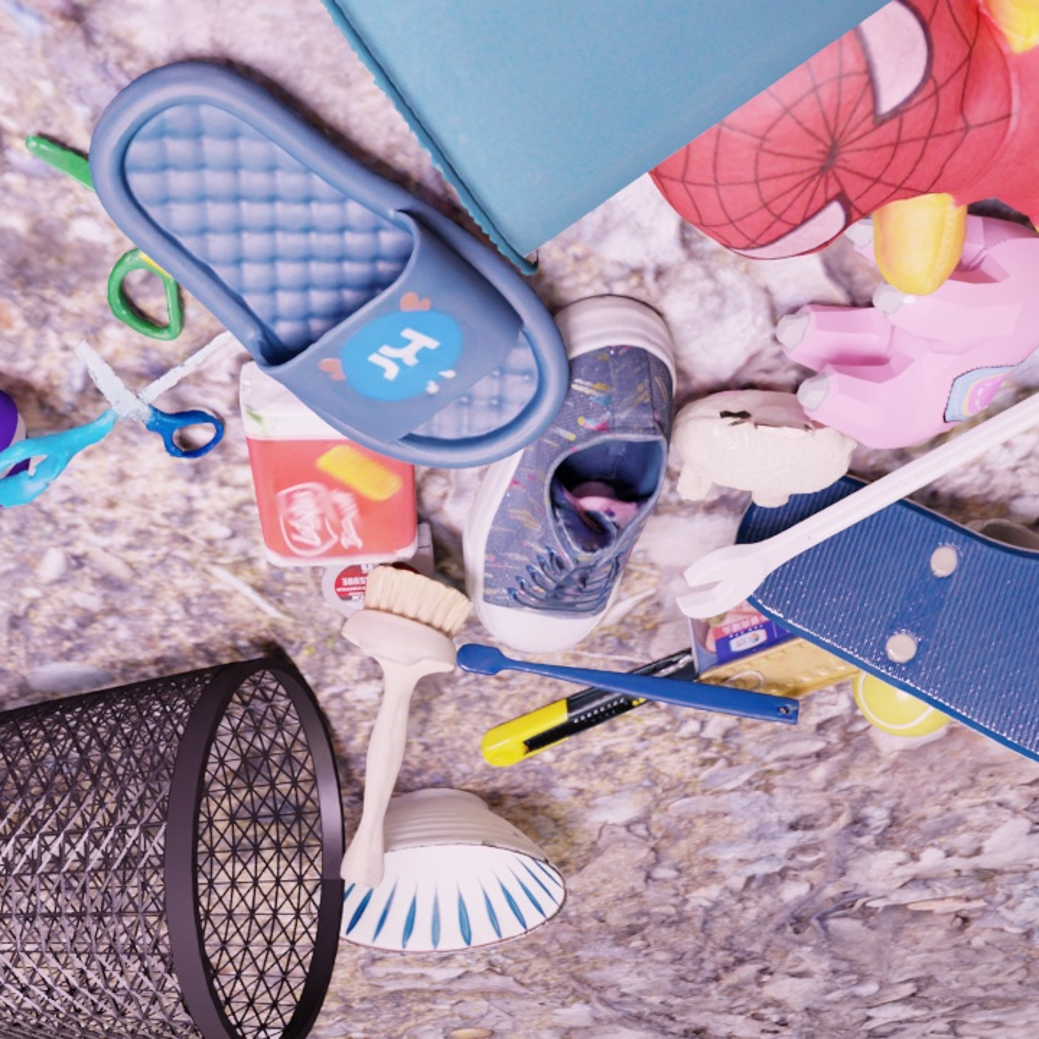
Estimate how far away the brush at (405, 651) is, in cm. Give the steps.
Edge pixels: (444, 584), (342, 878)
Real size across the view ≈ 17.3 cm
Apparent size = √((444 - 342)² + (878 - 584)²) = 311 px
Focal length ≈ 1320 px
Depth = focal length × real size / apparent size = 1320 × 17.3 / 311 = 73.4 cm
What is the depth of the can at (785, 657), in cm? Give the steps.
Edge pixels: (693, 640), (859, 670)
Real size across the view ≈ 9.6 cm
Apparent size = √((859 - 693)² + (670 - 640)²) = 169 px
Depth = focal length × real size / apparent size = 1320 × 9.6 / 169 = 75.0 cm
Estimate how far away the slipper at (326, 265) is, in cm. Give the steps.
Edge pixels: (102, 114), (546, 428)
Real size across the view ≈ 21.4 cm
Apparent size = √((546 - 102)² + (428 - 114)²) = 544 px
Depth = focal length × real size / apparent size = 1320 × 21.4 / 544 = 51.9 cm
